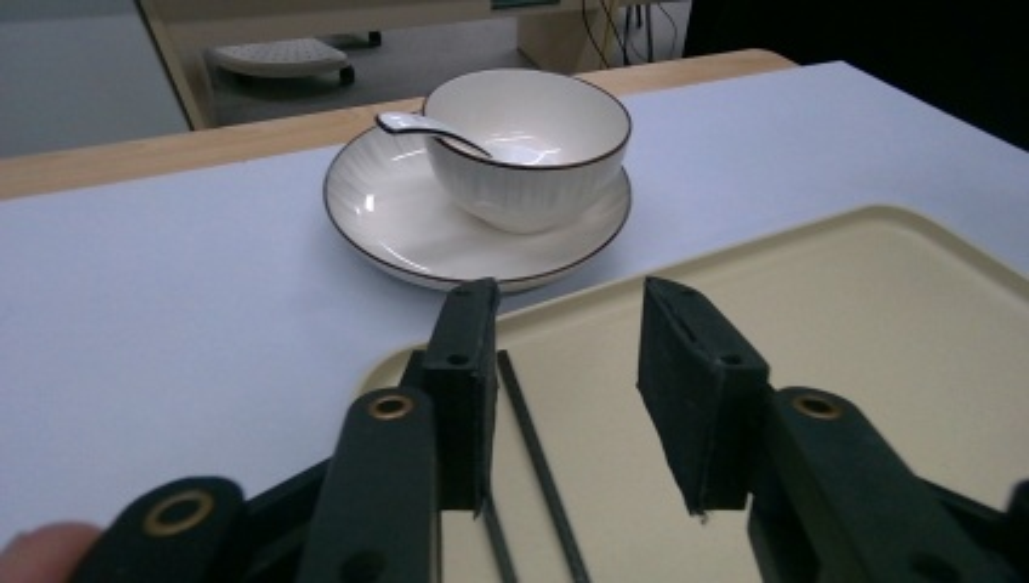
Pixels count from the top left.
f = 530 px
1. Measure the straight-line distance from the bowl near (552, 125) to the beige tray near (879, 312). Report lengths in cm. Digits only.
21.8
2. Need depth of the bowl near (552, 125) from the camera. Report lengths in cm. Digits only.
33.0
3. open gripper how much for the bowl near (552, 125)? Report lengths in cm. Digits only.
9.9
